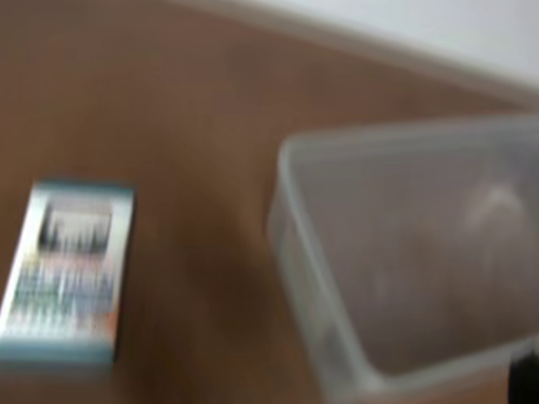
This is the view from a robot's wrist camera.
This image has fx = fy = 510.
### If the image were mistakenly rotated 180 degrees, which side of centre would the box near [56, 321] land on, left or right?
Right.

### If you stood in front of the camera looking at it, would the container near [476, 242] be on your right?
No.

